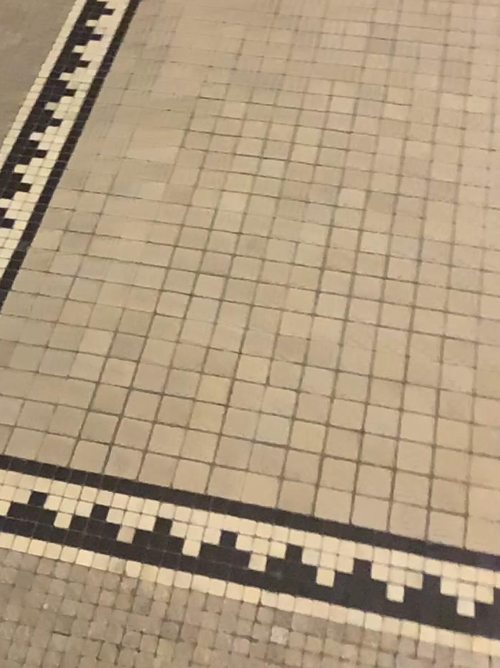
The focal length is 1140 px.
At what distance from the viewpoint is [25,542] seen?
4.49ft

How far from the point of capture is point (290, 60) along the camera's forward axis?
195cm

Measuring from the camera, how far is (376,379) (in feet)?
5.02

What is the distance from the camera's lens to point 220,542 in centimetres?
138

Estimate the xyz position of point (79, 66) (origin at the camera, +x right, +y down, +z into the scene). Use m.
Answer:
(-0.30, -0.46, 1.94)

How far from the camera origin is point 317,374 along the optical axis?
153 cm

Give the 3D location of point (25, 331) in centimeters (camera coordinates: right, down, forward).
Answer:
(-31, 0, 157)

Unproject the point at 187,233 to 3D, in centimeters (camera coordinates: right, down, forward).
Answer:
(-9, -15, 169)

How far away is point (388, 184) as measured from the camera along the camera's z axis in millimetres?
1763

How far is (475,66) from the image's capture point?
6.40ft

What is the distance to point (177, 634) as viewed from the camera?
4.28ft

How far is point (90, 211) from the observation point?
172 cm
